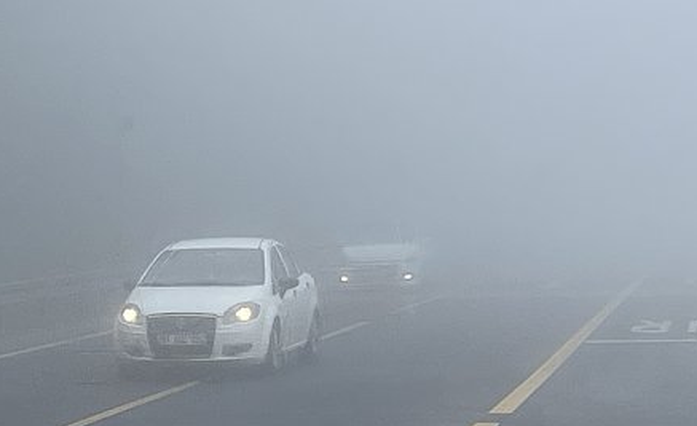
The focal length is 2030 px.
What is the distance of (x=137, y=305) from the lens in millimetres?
21266

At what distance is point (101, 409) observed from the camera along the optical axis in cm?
1777

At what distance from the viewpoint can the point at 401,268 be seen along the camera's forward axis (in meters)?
43.3

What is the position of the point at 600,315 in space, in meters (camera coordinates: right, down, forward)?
(4.11, 1.67, 33.19)

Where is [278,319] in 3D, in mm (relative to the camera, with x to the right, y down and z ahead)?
(-749, 1141, 21599)

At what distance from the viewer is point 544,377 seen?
20.5m

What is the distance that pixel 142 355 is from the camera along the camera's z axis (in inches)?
824

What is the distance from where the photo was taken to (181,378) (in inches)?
836

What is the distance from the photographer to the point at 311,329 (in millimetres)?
23641

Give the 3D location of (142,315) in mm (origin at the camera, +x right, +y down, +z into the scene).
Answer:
(-2143, 1063, 21033)

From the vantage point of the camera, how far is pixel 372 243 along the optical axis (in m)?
44.5

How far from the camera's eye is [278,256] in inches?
916
